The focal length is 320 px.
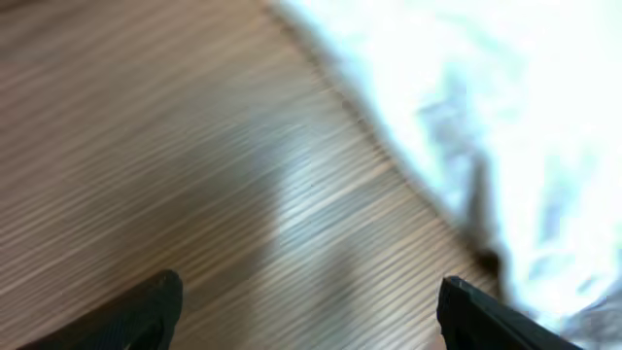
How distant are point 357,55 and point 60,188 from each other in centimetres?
16.8

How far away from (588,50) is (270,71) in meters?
0.210

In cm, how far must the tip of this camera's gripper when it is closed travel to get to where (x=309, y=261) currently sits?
7.3

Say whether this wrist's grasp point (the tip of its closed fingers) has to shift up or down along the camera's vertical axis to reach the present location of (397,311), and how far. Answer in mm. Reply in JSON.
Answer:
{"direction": "down", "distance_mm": 41}

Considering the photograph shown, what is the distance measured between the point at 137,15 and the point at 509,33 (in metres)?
0.220

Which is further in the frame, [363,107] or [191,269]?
[363,107]

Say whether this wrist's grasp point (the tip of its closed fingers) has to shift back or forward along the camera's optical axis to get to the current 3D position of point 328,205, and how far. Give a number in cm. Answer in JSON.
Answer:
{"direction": "forward", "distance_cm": 7.6}

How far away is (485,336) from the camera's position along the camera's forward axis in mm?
71

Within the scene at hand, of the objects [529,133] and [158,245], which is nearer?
[158,245]

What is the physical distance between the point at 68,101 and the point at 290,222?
12.6 cm

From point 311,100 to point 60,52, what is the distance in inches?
5.05

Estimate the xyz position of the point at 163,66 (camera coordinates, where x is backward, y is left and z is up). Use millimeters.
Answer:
(-163, 77, 57)

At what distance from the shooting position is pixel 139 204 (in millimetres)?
156

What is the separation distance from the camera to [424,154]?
0.598 feet

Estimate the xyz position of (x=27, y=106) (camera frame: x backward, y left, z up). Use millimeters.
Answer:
(-152, 138, 34)

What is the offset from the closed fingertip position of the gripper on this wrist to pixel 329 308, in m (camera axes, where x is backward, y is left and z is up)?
(-0.071, -0.010, -0.036)

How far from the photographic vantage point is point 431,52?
0.189m

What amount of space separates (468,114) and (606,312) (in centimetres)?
14.9

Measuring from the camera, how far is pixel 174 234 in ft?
0.517

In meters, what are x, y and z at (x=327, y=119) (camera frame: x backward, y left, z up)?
(-0.175, -0.008, 0.031)

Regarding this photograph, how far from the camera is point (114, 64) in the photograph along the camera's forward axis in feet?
0.523

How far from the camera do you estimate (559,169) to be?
7.71 inches

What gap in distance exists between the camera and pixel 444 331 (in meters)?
0.092

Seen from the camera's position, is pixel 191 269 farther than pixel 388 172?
No

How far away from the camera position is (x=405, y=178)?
0.588ft
